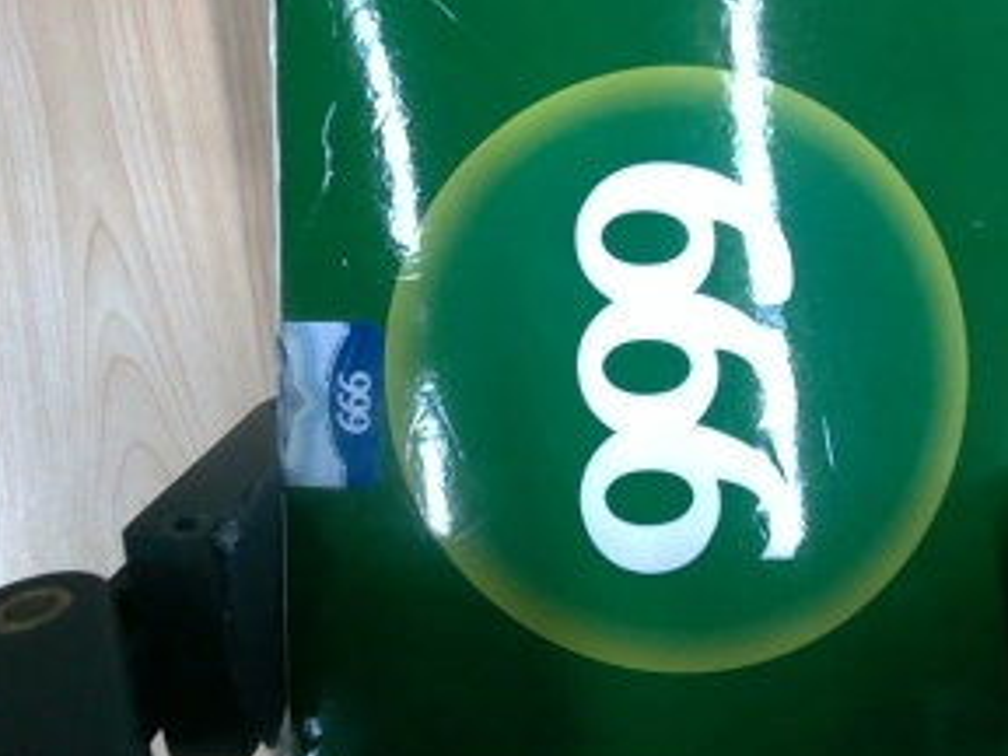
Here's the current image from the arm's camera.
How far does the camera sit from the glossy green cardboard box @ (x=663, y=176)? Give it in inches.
2.9 in

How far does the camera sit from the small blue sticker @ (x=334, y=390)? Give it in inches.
2.9 in

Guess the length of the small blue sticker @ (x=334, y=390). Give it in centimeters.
1.6 cm

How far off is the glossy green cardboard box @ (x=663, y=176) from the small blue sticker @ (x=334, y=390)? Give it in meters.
0.038 m

